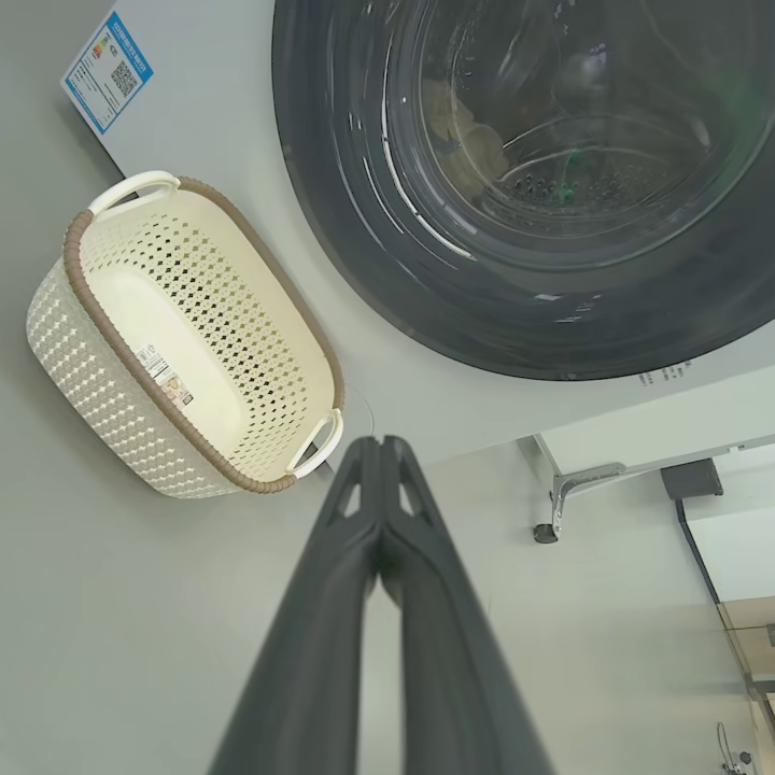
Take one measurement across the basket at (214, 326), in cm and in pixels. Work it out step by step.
Physical size ≈ 24.9 cm
Edge pixels: (89, 423), (283, 274)
Apparent size = √((283 - 89)² + (423 - 274)²) = 245 px
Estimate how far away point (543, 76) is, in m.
0.439
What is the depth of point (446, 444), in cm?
62.3
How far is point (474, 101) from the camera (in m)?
0.466
